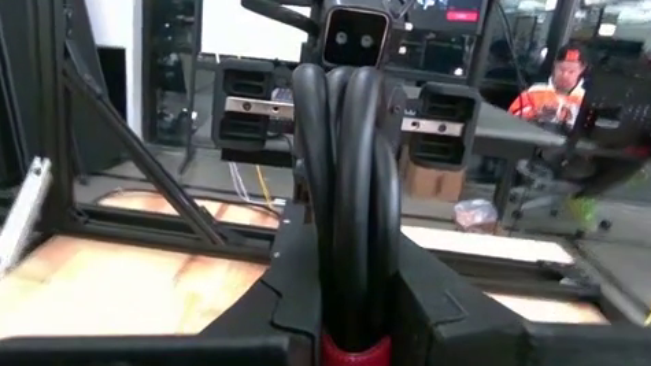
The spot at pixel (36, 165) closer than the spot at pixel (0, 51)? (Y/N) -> Y
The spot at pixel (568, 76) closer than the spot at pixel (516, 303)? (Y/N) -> N
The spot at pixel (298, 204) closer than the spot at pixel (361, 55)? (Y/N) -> N
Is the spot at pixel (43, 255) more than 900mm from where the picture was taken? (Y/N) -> N
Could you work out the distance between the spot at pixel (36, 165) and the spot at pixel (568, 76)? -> 2943mm
